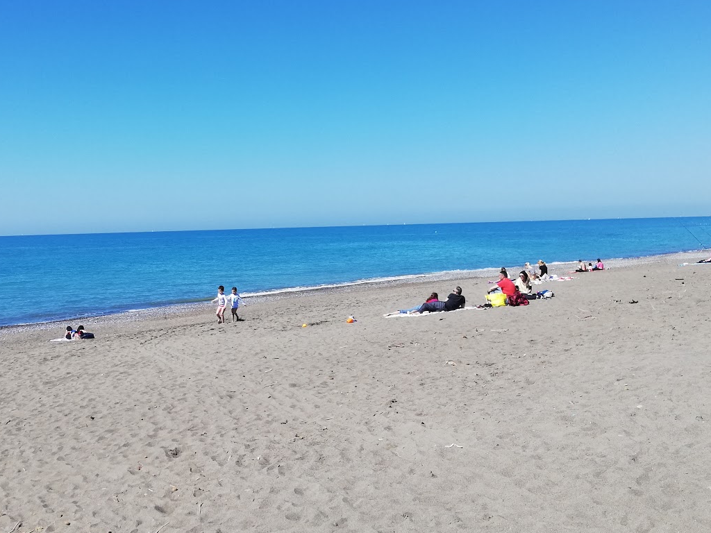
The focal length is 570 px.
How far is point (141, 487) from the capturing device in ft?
21.7

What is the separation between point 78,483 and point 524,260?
183ft

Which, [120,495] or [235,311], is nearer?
[120,495]

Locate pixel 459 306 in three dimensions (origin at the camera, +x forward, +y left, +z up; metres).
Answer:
(18.51, -3.24, -1.24)

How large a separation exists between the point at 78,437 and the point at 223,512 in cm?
370

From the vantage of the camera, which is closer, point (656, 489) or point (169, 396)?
point (656, 489)

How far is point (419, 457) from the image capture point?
23.1ft

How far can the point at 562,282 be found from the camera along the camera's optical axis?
2576 centimetres

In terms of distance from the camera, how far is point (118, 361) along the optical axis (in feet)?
47.1

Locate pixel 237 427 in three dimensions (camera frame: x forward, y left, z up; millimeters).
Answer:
(8498, 1754, -2354)

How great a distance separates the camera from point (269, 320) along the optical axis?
69.7 feet

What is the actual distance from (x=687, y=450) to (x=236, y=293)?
58.0 feet

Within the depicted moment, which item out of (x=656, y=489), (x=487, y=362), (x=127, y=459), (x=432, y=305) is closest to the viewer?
(x=656, y=489)

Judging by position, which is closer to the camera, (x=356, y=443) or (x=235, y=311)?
(x=356, y=443)

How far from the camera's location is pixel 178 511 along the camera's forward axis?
19.8 ft

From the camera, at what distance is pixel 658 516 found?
5.41 metres

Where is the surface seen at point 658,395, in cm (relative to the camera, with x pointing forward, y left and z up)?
(840, -416, -176)

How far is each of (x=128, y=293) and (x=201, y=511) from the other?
33406 millimetres

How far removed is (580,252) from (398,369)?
61710mm

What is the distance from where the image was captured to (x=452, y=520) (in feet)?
18.3

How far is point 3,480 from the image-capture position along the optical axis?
7.05m

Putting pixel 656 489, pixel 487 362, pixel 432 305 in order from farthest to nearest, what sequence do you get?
1. pixel 432 305
2. pixel 487 362
3. pixel 656 489

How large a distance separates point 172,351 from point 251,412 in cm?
706
